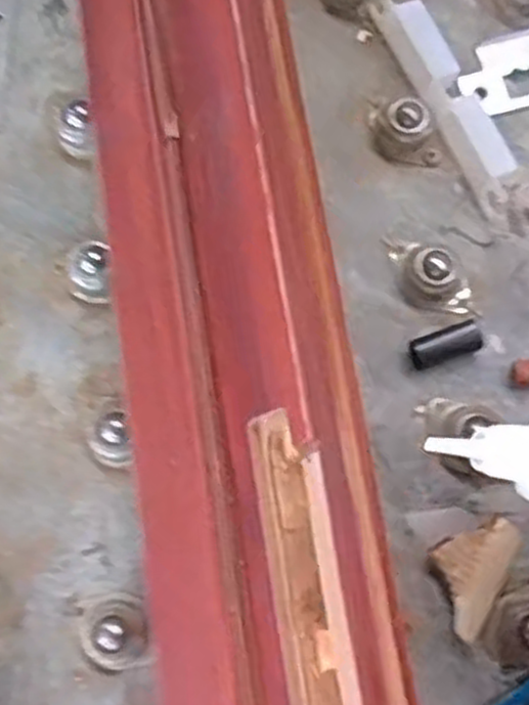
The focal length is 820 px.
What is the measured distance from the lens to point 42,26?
43.1 centimetres

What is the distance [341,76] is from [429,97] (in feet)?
0.160

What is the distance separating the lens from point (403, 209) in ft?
1.303

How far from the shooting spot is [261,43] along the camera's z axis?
28.1 cm

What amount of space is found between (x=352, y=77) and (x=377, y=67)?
13 mm

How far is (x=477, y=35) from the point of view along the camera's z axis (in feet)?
1.376

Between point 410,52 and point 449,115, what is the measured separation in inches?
1.56

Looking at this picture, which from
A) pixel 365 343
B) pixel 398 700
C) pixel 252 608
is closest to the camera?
pixel 398 700

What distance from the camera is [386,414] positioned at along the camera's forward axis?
369 mm

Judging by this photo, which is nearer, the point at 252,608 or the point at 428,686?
the point at 252,608

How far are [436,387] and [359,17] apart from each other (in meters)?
0.198

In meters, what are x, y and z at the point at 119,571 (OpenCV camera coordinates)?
(-0.064, 0.096, 0.358)

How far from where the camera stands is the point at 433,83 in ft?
1.289

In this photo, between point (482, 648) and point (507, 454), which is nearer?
point (507, 454)

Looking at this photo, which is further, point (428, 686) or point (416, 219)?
point (416, 219)

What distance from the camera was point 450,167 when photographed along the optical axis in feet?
1.315

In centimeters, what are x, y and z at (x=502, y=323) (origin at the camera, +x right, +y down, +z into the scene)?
(11.2, -1.3, 38.1)

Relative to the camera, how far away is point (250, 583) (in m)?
0.267

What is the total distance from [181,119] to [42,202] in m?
0.122

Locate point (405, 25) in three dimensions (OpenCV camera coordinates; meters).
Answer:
(0.070, -0.161, 0.402)

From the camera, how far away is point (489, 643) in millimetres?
347

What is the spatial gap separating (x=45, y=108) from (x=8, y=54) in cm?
3.8

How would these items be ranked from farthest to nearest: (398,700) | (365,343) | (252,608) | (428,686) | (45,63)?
(45,63) → (365,343) → (428,686) → (252,608) → (398,700)
